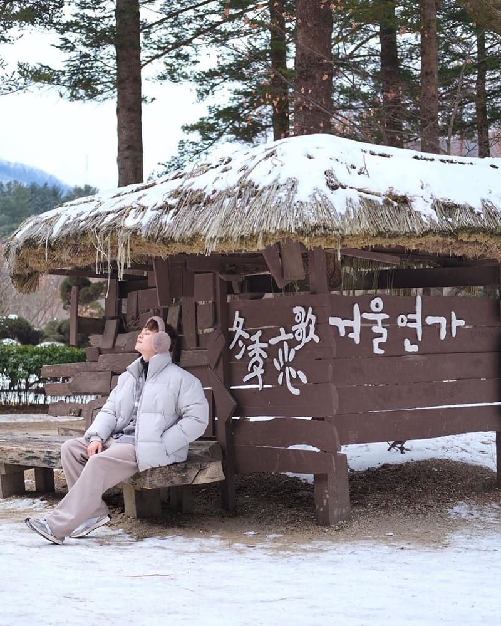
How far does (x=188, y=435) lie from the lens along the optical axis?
5.62 m

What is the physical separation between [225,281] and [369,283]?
1585 millimetres

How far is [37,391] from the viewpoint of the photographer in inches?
629

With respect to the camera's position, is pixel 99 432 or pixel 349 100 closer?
pixel 99 432

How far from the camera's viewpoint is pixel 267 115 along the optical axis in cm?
1429

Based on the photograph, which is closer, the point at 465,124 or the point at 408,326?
the point at 408,326

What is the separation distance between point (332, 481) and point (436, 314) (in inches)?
66.6

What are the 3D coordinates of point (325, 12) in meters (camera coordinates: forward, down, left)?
(10.02, -3.81, -0.96)

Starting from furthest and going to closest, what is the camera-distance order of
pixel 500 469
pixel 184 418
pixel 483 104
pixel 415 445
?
pixel 483 104 → pixel 415 445 → pixel 500 469 → pixel 184 418

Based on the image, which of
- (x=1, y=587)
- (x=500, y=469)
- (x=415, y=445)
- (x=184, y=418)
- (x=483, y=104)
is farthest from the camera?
(x=483, y=104)

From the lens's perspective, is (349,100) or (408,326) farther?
(349,100)

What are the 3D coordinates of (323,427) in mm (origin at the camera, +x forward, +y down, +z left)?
(5891, 849, -543)

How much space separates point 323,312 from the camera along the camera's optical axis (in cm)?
590

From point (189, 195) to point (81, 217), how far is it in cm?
116

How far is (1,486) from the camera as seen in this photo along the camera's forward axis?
7305mm

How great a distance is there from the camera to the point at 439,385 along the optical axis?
6570 mm

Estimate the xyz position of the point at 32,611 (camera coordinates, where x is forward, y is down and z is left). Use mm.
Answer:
(3512, 1326, 969)

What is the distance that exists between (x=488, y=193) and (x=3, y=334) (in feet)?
56.9

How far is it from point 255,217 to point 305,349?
3.90 ft

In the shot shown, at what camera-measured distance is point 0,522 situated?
604 centimetres

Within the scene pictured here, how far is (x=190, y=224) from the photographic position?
570 centimetres

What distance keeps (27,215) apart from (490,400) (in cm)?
3575

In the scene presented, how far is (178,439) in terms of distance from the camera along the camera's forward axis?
560 centimetres
